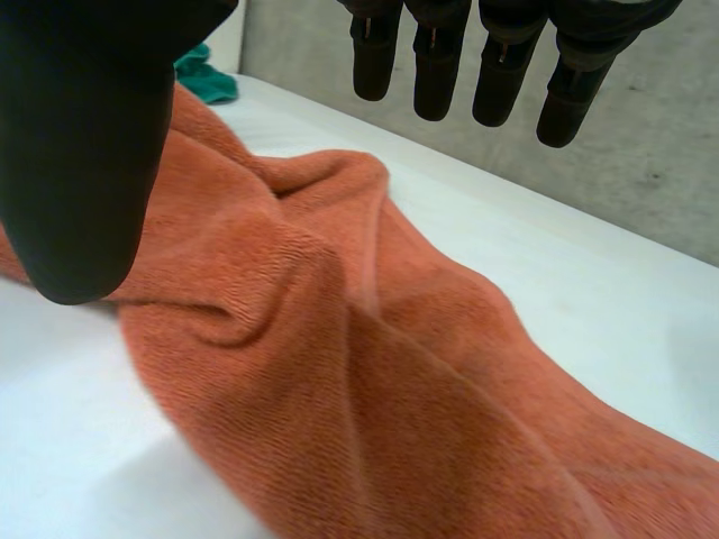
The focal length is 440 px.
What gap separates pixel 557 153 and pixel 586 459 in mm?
491

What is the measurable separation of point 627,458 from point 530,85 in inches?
20.60

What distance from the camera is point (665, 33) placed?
51.4cm

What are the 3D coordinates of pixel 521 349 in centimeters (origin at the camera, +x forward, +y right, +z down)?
(30.5, 11.5, 5.8)

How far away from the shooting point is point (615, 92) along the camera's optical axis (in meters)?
0.564

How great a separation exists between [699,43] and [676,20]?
0.118 ft

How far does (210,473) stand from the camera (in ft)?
0.679

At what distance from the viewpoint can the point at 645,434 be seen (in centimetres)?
26.7

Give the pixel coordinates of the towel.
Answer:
(371,383)

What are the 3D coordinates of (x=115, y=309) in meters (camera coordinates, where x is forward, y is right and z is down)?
(0.265, -0.145, 0.026)

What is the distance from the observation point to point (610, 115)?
22.66 inches

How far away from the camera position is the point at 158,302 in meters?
0.257

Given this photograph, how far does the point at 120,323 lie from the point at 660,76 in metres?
0.633

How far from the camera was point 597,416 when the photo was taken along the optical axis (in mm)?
274

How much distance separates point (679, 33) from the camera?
50.8 centimetres

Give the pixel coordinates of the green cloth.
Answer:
[208,76]
